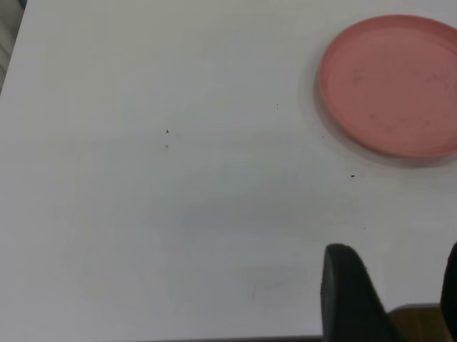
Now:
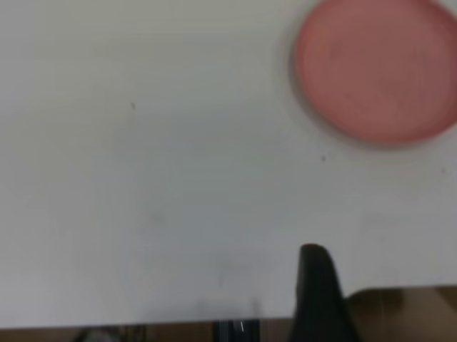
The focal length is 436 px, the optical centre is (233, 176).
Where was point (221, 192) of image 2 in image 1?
[251, 211]
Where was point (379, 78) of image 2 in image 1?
[402, 102]
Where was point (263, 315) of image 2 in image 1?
[299, 334]
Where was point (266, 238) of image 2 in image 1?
[298, 255]
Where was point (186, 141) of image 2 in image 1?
[216, 165]
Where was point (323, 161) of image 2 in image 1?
[352, 179]
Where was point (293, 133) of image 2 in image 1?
[320, 154]
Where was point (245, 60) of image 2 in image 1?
[271, 92]
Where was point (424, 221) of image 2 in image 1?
out of view
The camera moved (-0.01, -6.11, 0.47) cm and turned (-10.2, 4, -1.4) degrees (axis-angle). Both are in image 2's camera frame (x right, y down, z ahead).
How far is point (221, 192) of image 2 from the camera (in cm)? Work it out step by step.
Match in image 1: (251, 211)
Lens distortion: small
Corrected for the turn = (251, 211) rotated by (10.2, -4, 1.4) degrees = (221, 133)
Disparity in y = 133 − 192 = -59 px
Pixels from centre = 133 − 176 = -43 px
Depth = (focal length × move down − pixels from centre × move ahead) / disparity = (436 × (-6.11) − (-43) × 0.47) / (-59) = (-2663.96 − (-20.21)) / (-59) = -2643.75 / (-59) = 44.8 cm
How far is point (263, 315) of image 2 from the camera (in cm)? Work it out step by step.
Match in image 1: (299, 334)
Lens distortion: small
Corrected for the turn = (299, 334) rotated by (10.2, -4, 1.4) degrees = (263, 251)
Disparity in y = 251 − 315 = -64 px
Pixels from centre = 251 − 176 = 75 px
Depth = (focal length × move down − pixels from centre × move ahead) / disparity = (436 × (-6.11) − 75 × 0.47) / (-64) = (-2663.96 − 35.25) / (-64) = -2699.21 / (-64) = 42.2 cm
